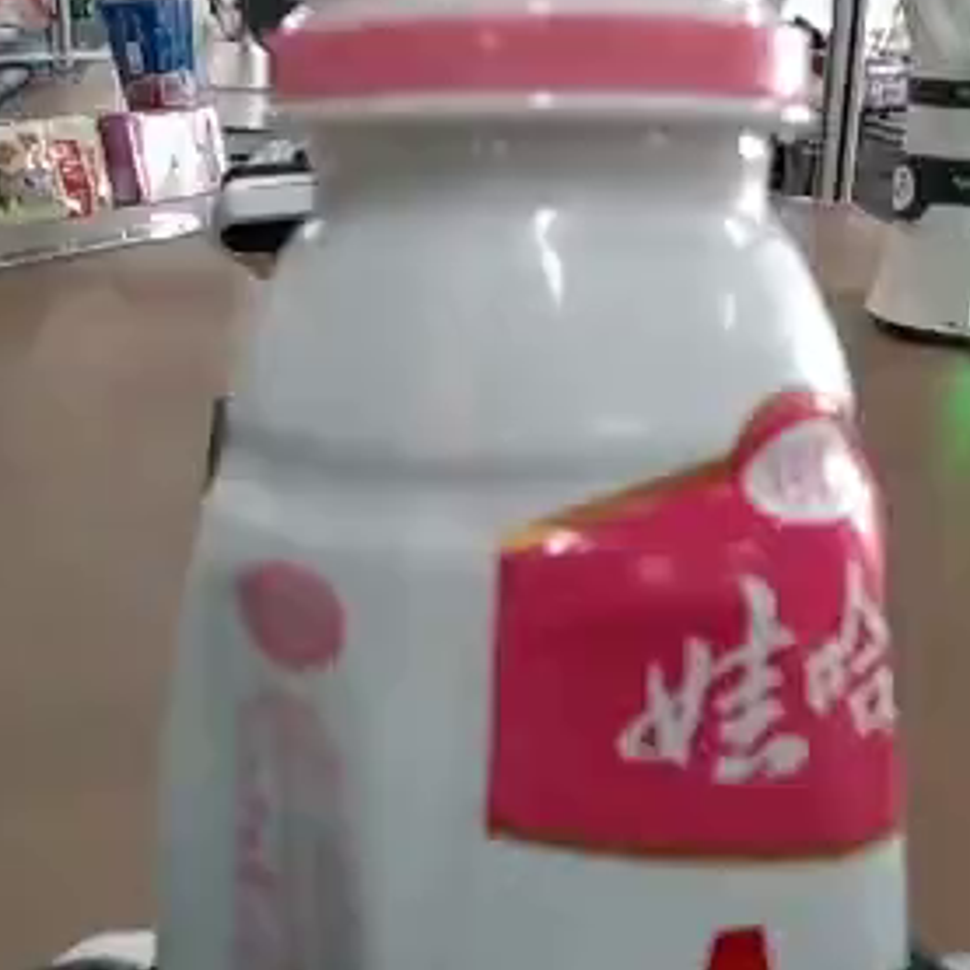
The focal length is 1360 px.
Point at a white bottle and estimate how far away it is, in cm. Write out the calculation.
Location: (537, 856)
Opposite edges: (201, 537), (877, 537)
Apparent size = 877 - 201 = 676 px
Actual size ≈ 4.6 cm
Depth = focal length × actual size / apparent size = 1360 × 4.6 / 676 = 9.3 cm
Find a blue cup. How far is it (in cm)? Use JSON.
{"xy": [155, 26], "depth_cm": 130.3}
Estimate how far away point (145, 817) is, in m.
0.439
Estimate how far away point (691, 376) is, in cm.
8.8
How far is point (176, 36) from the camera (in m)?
1.317
